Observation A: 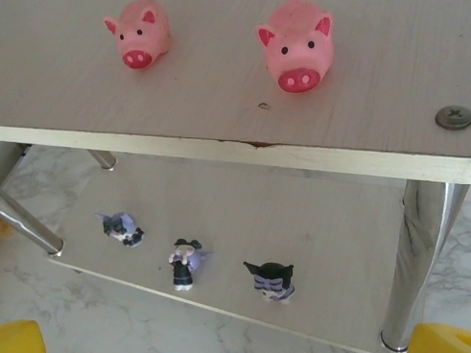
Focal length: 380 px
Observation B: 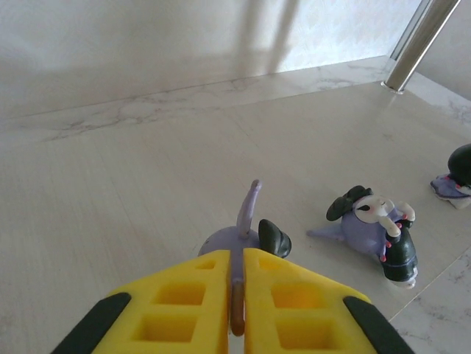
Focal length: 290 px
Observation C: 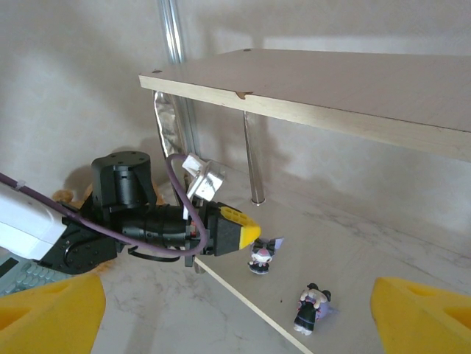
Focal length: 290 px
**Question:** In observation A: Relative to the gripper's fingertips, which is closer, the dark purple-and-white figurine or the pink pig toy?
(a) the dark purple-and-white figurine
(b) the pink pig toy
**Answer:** b

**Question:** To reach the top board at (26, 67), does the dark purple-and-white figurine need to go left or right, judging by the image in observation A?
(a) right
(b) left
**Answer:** b

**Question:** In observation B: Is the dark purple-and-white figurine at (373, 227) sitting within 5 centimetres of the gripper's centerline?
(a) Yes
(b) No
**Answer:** b

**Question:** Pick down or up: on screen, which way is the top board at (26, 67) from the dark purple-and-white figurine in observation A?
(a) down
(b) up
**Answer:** b

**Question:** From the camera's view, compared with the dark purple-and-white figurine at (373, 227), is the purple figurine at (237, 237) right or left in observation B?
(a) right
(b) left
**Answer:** b

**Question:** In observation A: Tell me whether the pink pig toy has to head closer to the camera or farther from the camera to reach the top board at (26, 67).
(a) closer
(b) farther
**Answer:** b

